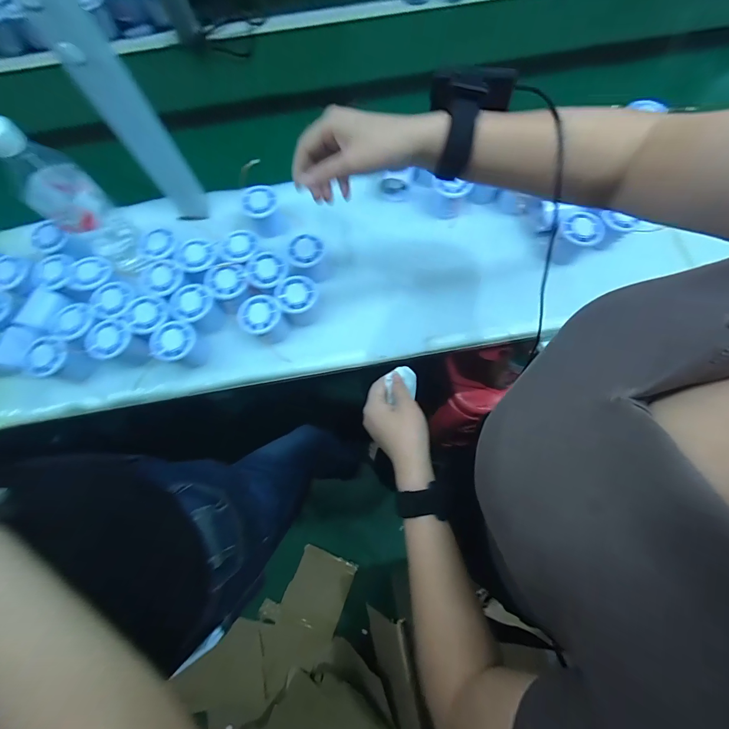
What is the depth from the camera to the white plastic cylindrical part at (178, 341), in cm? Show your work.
Edges: (148, 345), (207, 345)
True span parallel to the image plane ≈ 8.4 cm
Span in the image = 207 − 148 = 59 px
Focal length ≈ 340 px
Distance from the camera = focal length × true span / span in the image = 340 × 8.4 / 59 = 48.4 cm
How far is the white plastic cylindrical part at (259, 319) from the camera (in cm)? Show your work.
Edges: (238, 322), (287, 323)
True span parallel to the image plane ≈ 7.0 cm
Span in the image = √((287 − 238)² + (323 − 322)²) = 49 px
Distance from the camera = focal length × true span / span in the image = 340 × 7.0 / 49 = 48.6 cm
